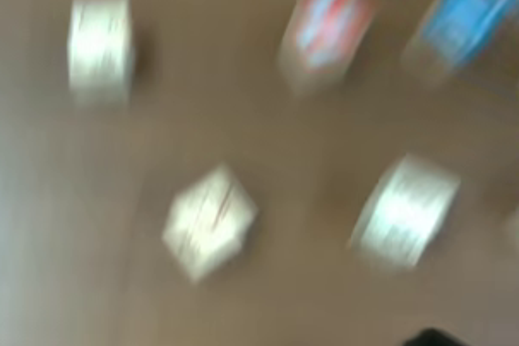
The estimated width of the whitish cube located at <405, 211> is 3 cm.
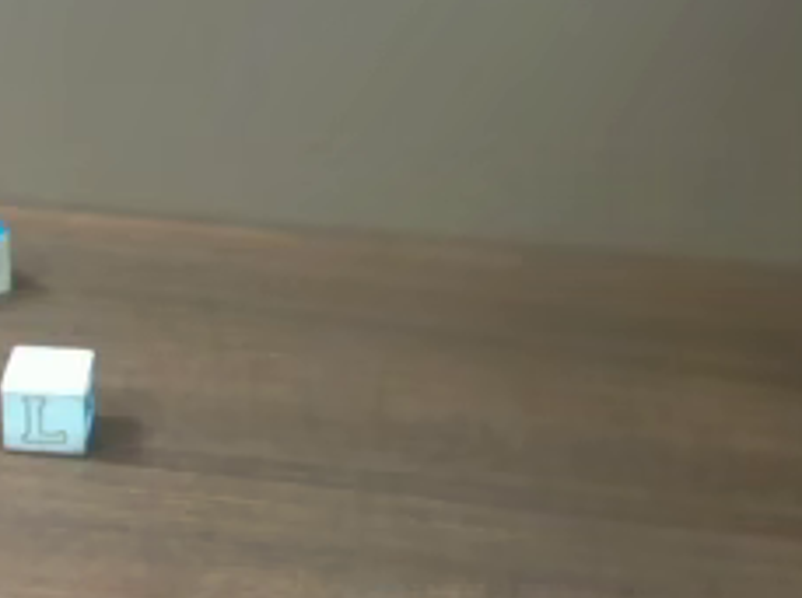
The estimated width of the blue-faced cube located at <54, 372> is 3 cm.
